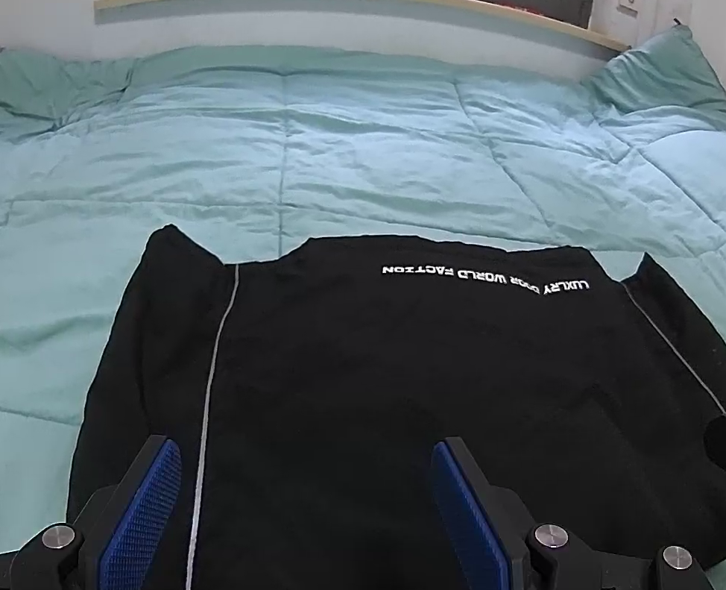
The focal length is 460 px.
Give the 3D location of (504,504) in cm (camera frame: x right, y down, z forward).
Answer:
(3.0, 4.2, 8.4)

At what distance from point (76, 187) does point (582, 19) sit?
1.39 metres

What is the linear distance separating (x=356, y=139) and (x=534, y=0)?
839 millimetres

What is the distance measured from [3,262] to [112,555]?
1.727 ft

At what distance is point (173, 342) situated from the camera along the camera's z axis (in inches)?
11.25

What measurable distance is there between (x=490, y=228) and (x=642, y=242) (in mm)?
273

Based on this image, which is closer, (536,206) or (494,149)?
(536,206)

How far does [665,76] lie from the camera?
0.89 m

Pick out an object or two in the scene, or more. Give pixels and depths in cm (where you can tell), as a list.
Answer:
- black garment (393, 423)
- teal quilt (244, 170): 62.5 cm

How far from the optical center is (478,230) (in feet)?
1.92

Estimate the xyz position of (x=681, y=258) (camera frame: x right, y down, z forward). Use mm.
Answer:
(508, -63, 602)

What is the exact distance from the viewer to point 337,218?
55.8cm

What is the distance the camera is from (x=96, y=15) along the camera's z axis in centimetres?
85.7

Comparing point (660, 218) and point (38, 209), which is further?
point (660, 218)

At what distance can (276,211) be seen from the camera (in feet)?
1.83

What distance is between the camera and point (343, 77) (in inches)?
37.54

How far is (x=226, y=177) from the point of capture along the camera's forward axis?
601mm

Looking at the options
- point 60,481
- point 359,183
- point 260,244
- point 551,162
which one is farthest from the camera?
point 551,162
